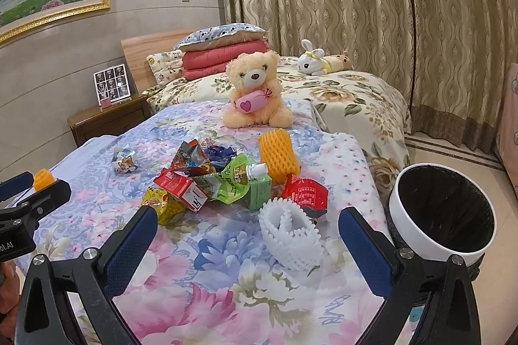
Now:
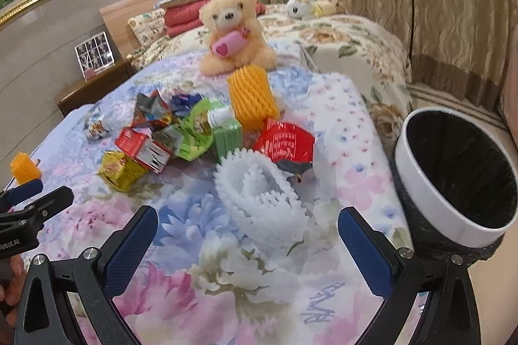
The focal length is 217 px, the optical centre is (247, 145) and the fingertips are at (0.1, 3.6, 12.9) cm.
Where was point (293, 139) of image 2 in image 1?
[313, 191]
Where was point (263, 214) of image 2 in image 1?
[295, 244]
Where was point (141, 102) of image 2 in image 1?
[183, 149]
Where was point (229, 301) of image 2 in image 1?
[264, 310]
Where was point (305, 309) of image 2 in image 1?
[322, 314]
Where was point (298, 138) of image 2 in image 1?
[317, 191]
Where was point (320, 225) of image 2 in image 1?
[331, 255]
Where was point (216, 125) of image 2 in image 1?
[252, 177]
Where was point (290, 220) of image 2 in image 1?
[313, 248]
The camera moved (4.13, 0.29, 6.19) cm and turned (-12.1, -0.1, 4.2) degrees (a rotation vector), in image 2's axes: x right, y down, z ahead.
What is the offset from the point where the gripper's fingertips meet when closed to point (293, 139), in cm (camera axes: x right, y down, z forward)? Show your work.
In image 1: (313, 191)
Lens distortion: too large to triangulate
Depth by eye ≈ 20.0 cm
Right of the camera = (x − centre x) × depth ÷ focal length = (293 − 247) × 20.0 ÷ 217 = 4.2 cm
Down from the camera = (y − centre y) × depth ÷ focal length = (139 − 145) × 20.0 ÷ 217 = -0.6 cm
From the fingertips = (right, down, depth) − fingertips = (4.2, -0.6, 20.0) − (0.1, 3.6, 12.9) = (4.1, -4.2, 7.1) cm
Between the fingers? no
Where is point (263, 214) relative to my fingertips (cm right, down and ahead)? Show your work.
In image 1: (295, 244)
Lens distortion: too large to triangulate
Depth by eye ≈ 14.0 cm
Right of the camera ≈ 1.1 cm
Down from the camera ≈ 4.7 cm
From the fingertips = (right, down, depth) − fingertips = (1.1, 4.7, 14.0) − (0.1, 3.6, 12.9) = (1.0, 1.1, 1.1) cm
Between the fingers? maybe
